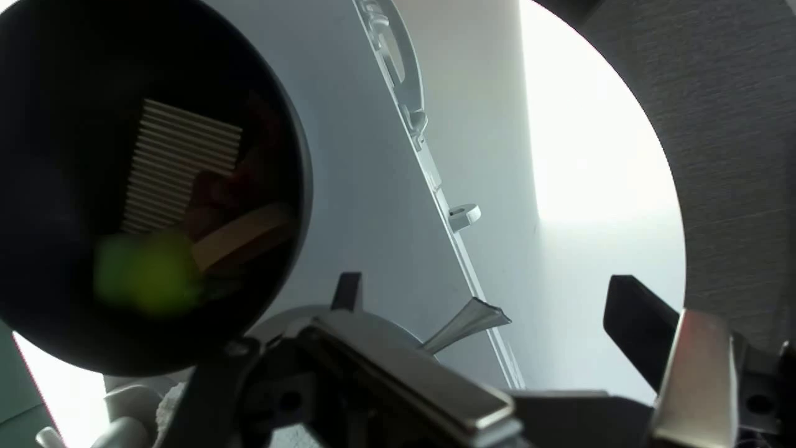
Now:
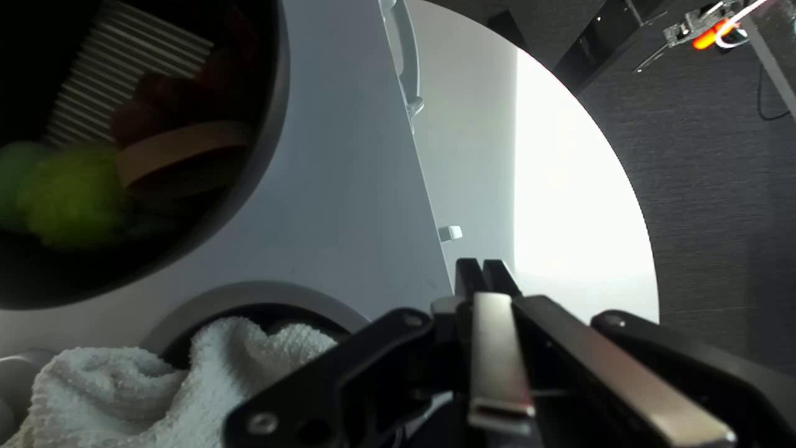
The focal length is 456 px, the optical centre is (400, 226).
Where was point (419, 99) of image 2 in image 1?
[422, 115]
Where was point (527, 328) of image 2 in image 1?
on the gripper
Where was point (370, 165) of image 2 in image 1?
[387, 197]
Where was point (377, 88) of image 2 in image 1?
[383, 130]
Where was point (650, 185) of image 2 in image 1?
[678, 96]
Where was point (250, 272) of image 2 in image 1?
[303, 297]
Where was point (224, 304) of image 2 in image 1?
[286, 324]
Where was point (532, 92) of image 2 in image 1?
[539, 40]
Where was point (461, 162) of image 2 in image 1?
[475, 122]
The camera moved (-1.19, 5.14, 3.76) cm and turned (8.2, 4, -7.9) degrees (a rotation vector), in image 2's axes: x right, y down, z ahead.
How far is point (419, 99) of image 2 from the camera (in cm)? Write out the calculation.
Match in image 1: (422, 115)
Lens distortion: small
Without the rotation = (422, 115) rotated by (-8.2, -4, 7.9) degrees = (400, 184)
Parallax in y = 184 − 99 = 85 px
Pixels from centre = 184 − 226 = -42 px
Depth = (focal length × move down − pixels from centre × move ahead) / parallax = (456 × 5.14 − (-42) × 3.76) / 85 = (2343.84 − (-157.92)) / 85 = 2501.76 / 85 = 29.4 cm
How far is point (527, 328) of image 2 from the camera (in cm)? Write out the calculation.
Match in image 1: it moves with the camera, so can't triangulate
Estimated depth ≈ 12.2 cm
